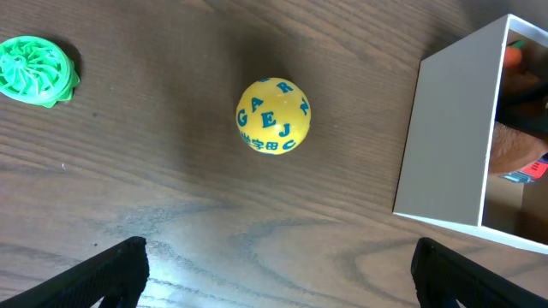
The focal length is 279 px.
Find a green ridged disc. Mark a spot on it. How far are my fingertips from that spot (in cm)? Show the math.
Where the fingertips would meet: pixel (273, 252), depth ≈ 9.5 cm
Green ridged disc: pixel (35, 70), depth ≈ 21.0 cm
Forward = object depth - fingertip depth = 21.0 - 9.5 = 11.5 cm
Right of the fingertips ≈ -18.2 cm
Down from the fingertips ≈ -9.8 cm
Straight-line distance = sqrt(forward^2 + right^2 + down^2) = sqrt(11.5^2 + (-18.2)^2 + (-9.8)^2) = 23.7 cm
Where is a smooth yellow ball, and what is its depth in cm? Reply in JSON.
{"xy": [273, 115], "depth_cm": 21.5}
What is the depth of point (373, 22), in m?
0.322
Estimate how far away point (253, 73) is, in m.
0.281
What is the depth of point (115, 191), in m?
0.240
